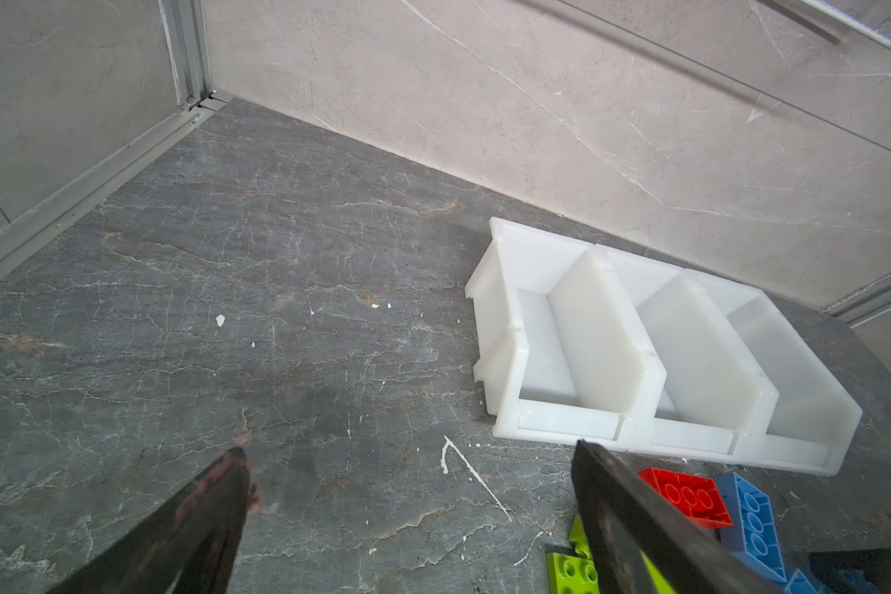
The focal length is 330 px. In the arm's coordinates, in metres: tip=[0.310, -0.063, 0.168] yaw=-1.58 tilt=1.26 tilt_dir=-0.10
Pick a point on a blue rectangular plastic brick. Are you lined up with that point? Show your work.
Blue rectangular plastic brick: at (750, 539)
Where the gripper would land if lowered vertically: (341, 559)
Offset right in the image ≈ 0.319 m
Offset up in the image ≈ 0.018 m
Image right, in the arm's axes = (cos(yaw), sin(yaw)) = (cos(-1.58), sin(-1.58)) = (-0.009, -1.000)
Image up, in the arm's axes = (-sin(yaw), cos(yaw)) = (1.000, -0.009)
Move = offset right × image right + offset up × image up = 0.319 × (-0.009, -1.000) + 0.018 × (1.000, -0.009) = (0.015, -0.319) m
Target = tip + move = (0.310, -0.063) + (0.015, -0.319) = (0.325, -0.382) m
Distance to move = √(0.015² + (-0.319)²) = 0.319 m
Lined up (within 0.02 m)? 0.319 ≥ 0.02, so no
